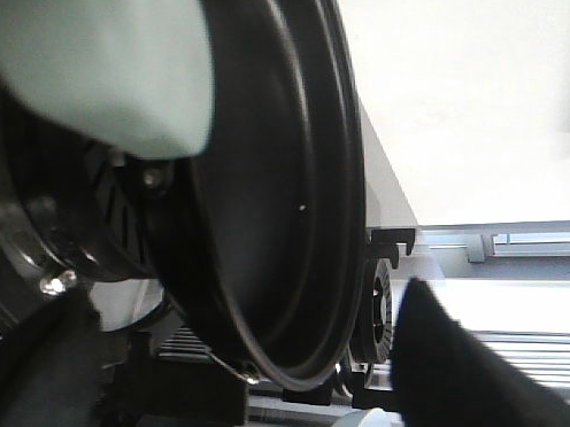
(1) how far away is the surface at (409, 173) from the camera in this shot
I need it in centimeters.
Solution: 96.2 centimeters
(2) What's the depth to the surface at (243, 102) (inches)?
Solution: 8.7 inches
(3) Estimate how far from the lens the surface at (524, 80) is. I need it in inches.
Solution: 25.8 inches
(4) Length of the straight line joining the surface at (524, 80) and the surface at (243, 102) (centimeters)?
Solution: 53.2 centimeters
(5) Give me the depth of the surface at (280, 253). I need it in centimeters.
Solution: 24.0 centimeters
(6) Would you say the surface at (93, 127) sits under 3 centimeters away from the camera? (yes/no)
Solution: no
